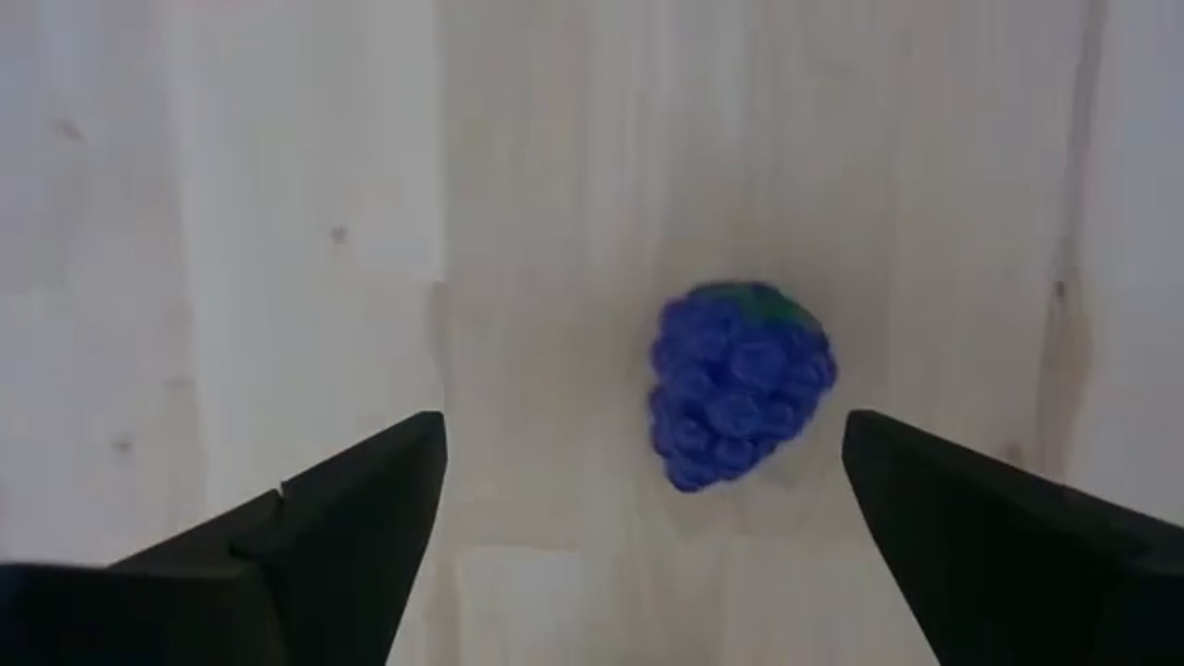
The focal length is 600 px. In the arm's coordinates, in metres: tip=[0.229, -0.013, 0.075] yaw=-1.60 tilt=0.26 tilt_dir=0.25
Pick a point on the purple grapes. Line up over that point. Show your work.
Purple grapes: pixel (740, 378)
Going straight down, the gripper lands at: (649, 385)
Gap right in the picture ≈ 0.025 m
Gap up in the picture ≈ 0.004 m
Picture right, in the arm's axes = (cos(yaw), sin(yaw)) = (cos(-1.60), sin(-1.60)) = (-0.029, -1.000)
Picture up, in the arm's axes = (-sin(yaw), cos(yaw)) = (1.000, -0.029)
Move = gap right × picture right + gap up × picture up = 0.025 × (-0.029, -1.000) + 0.004 × (1.000, -0.029) = (0.003, -0.025) m
New position = tip + move = (0.229, -0.013) + (0.003, -0.025) = (0.232, -0.038) m
Distance to move = √(0.003² + (-0.025)²) = 0.025 m
Already lined up (within 0.02 m)? 0.025 ≥ 0.02, so no
